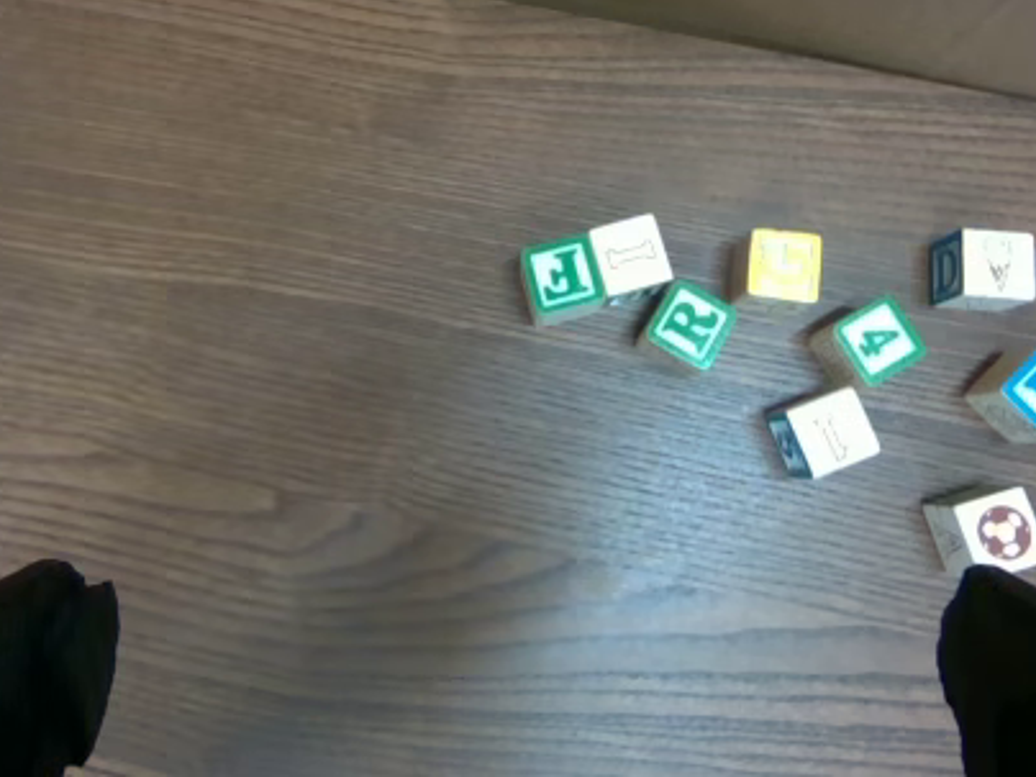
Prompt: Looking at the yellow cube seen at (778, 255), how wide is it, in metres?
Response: 0.035 metres

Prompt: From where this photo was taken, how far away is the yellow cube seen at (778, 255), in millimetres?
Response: 356 millimetres

